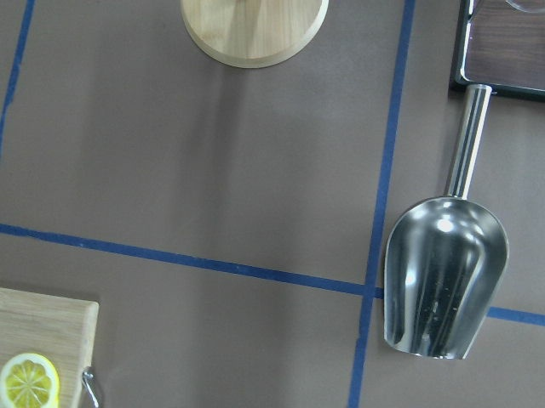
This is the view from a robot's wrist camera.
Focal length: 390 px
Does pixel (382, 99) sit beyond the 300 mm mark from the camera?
yes

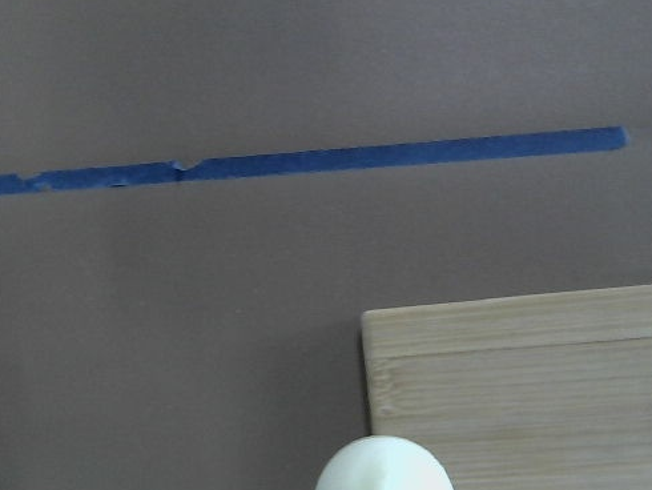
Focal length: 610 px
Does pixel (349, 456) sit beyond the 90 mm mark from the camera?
yes

